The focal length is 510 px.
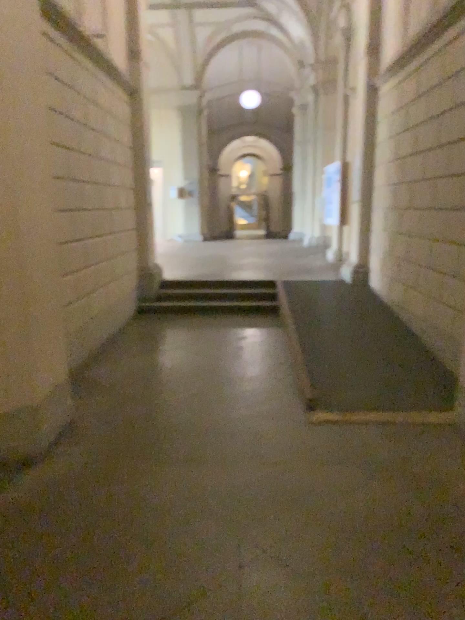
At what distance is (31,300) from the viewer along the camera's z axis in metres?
3.08

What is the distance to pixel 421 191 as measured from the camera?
15.6 ft

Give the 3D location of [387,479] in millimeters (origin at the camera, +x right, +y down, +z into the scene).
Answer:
(868, 981, 2818)

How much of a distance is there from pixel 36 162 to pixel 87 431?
5.97 ft

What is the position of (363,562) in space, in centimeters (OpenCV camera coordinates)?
(56, 111, 217)

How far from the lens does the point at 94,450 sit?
319 centimetres

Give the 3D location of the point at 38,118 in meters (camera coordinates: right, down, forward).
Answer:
(-1.28, -1.22, 3.36)

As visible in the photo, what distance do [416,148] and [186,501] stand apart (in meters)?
3.95

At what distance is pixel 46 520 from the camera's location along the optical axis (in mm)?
2465

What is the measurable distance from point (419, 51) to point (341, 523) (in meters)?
4.42

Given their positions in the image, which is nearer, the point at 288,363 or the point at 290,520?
the point at 290,520

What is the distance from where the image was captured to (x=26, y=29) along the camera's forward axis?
9.75ft

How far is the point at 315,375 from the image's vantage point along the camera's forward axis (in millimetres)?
4395

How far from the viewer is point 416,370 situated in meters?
4.40

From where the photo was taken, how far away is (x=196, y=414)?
3748mm

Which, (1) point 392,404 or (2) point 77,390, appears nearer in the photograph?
(1) point 392,404

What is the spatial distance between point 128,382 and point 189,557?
2.37 meters

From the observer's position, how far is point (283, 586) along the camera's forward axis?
2033 millimetres

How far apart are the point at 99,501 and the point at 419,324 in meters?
3.47

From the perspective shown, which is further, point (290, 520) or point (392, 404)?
point (392, 404)

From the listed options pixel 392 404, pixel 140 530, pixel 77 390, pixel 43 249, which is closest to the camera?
pixel 140 530

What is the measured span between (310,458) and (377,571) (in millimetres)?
1001

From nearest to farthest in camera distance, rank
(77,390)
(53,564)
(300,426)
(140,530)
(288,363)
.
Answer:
(53,564) < (140,530) < (300,426) < (77,390) < (288,363)
